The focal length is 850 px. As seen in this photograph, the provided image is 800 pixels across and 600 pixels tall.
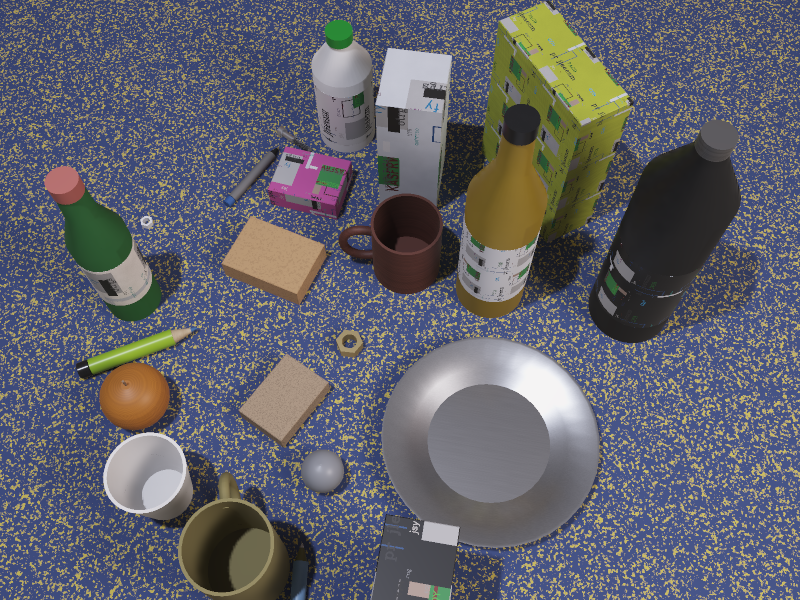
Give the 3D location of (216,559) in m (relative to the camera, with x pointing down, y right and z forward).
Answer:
(0.253, -0.179, 0.830)

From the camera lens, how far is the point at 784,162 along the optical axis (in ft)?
3.428

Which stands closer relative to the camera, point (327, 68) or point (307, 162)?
point (327, 68)

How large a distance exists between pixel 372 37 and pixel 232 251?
14.90 inches

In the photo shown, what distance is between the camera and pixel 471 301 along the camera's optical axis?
932 millimetres

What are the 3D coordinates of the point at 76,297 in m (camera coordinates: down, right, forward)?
(-0.003, -0.366, 0.964)

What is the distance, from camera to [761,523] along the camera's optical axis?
2.783 feet

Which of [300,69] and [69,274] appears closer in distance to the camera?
[69,274]

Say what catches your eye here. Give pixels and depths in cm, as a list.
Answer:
- cup (149,477): 86.6 cm
- marker (250,177): 102.4 cm

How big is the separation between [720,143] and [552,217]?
28.7cm

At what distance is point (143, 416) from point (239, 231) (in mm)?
257

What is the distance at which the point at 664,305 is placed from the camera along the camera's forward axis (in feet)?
2.809

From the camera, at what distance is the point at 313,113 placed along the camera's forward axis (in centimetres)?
108.1

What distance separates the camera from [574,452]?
34.17 inches

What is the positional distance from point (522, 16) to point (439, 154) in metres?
0.162

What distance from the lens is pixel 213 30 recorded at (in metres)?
1.145

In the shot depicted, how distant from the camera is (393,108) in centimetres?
85.7

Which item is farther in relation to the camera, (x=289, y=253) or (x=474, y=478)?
(x=289, y=253)
